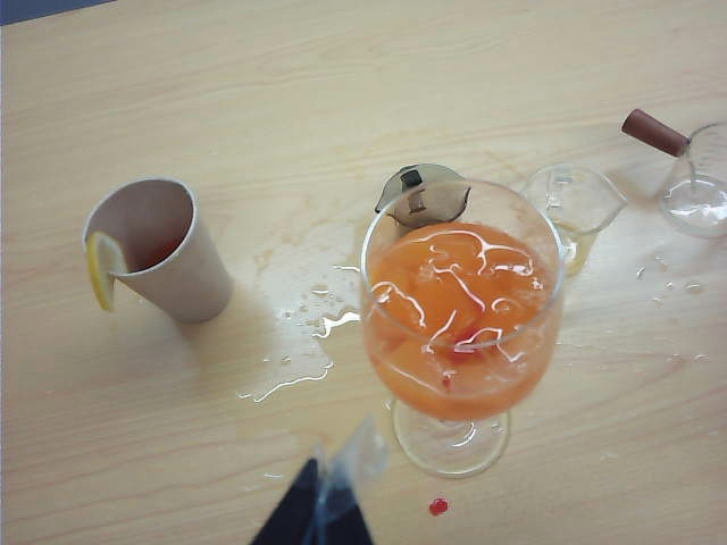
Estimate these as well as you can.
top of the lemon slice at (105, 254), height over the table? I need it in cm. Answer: 11.6
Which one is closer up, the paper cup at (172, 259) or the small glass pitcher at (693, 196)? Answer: paper cup
